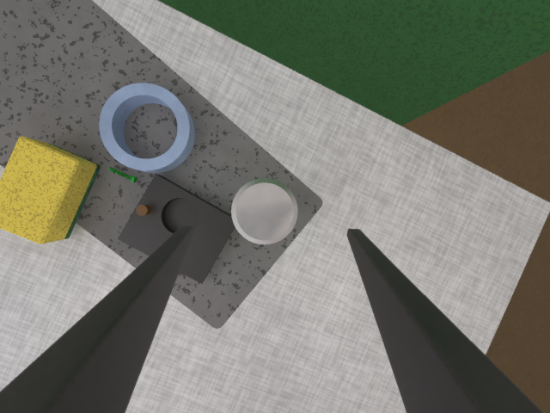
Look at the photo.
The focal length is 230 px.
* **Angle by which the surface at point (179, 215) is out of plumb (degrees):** 90 deg
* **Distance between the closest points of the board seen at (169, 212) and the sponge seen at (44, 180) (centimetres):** 6.1 cm
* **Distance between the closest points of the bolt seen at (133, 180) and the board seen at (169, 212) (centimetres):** 2.2 cm
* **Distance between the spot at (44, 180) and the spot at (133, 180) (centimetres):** 8.5 cm
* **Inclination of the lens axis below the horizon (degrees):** 85 deg
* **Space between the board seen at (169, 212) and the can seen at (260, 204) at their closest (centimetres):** 0.8 cm
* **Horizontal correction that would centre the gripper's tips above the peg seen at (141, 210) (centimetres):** 14.5 cm
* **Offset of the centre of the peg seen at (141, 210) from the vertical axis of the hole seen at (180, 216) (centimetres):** 4.2 cm
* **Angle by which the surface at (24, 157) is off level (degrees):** 0 deg
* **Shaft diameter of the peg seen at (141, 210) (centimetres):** 1.3 cm
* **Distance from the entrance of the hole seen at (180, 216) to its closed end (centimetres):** 1.2 cm
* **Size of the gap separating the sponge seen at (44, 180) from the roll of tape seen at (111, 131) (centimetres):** 2.8 cm
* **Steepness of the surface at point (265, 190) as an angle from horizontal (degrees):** 0 deg
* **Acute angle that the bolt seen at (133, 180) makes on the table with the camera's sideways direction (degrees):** 25 deg
